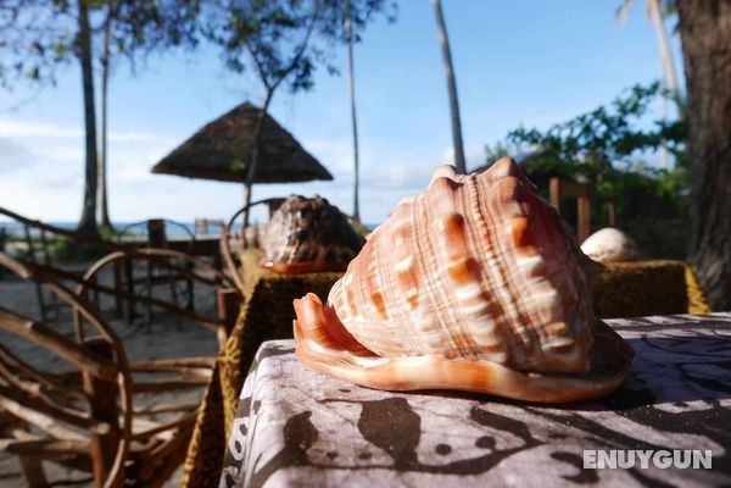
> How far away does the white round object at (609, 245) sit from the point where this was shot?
110.7 centimetres
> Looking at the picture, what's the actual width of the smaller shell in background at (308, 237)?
16.3 centimetres
